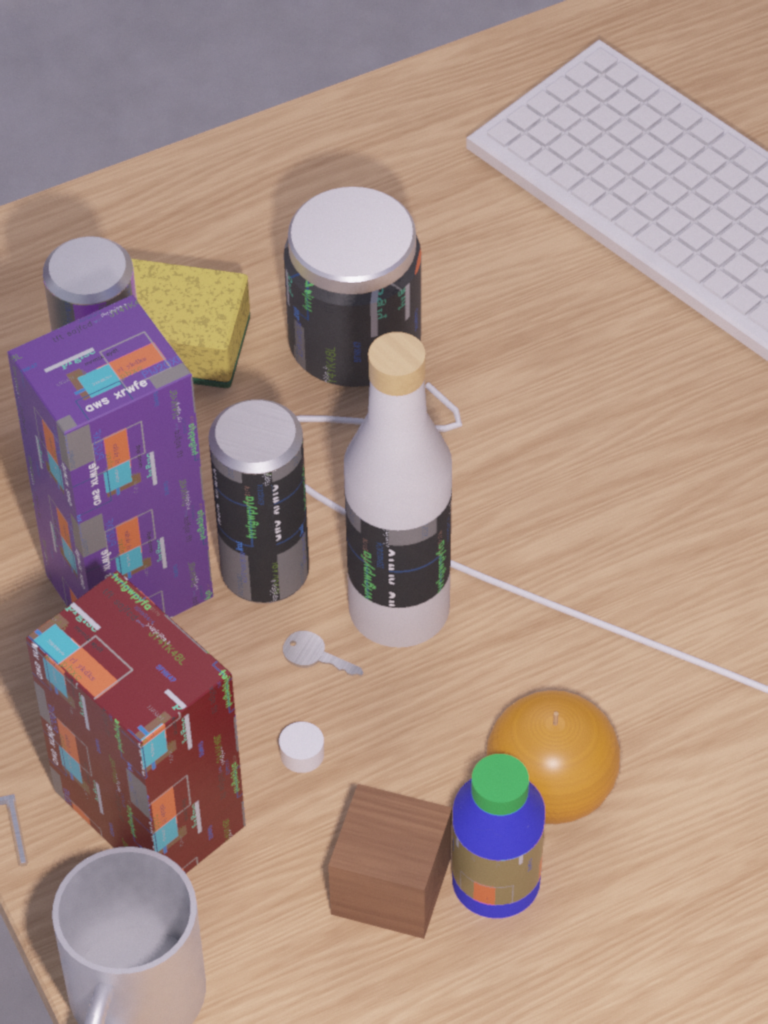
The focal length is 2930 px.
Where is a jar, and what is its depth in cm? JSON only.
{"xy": [350, 281], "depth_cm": 175.3}
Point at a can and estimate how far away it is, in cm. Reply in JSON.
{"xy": [260, 500], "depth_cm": 165.0}
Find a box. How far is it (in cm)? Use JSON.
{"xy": [138, 725], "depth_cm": 150.1}
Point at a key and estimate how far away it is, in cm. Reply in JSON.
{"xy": [314, 653], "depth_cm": 171.0}
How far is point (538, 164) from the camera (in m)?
1.925
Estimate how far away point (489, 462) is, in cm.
179.8
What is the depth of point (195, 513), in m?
1.667
